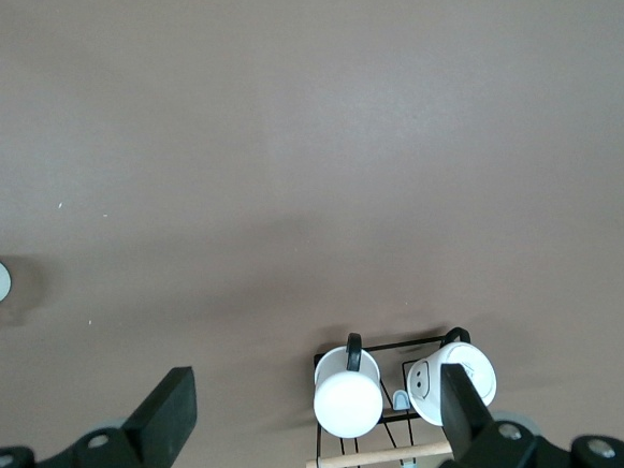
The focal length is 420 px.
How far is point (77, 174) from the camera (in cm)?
60.5
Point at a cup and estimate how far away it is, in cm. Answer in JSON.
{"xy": [347, 404], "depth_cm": 51.8}
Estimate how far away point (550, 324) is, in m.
0.669
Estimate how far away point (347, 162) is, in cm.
61.8
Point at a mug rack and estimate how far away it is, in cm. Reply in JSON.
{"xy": [357, 457], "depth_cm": 51.2}
